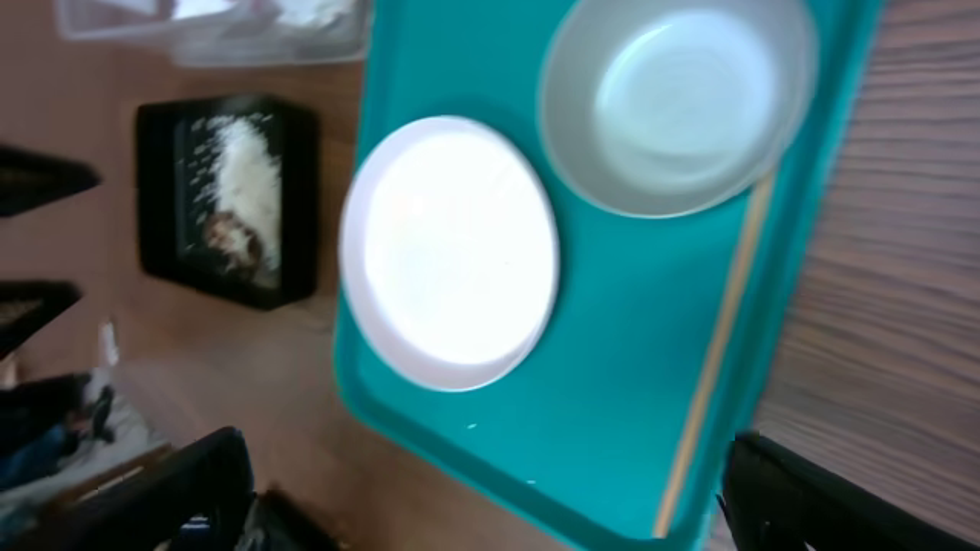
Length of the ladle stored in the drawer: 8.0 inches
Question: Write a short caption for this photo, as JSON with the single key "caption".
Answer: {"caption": "Two round dishes and a thin stick on a teal tray, with a black container nearby"}

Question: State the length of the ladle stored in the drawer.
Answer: The ladle stored in the drawer is 8.0 inches long.

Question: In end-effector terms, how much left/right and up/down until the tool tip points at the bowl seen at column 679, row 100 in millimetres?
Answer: 100 millimeters right; 46 millimeters up

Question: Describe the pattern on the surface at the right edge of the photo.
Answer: It has a brown, streaky wood-grain pattern.

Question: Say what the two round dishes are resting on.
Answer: They are resting on a teal tray.

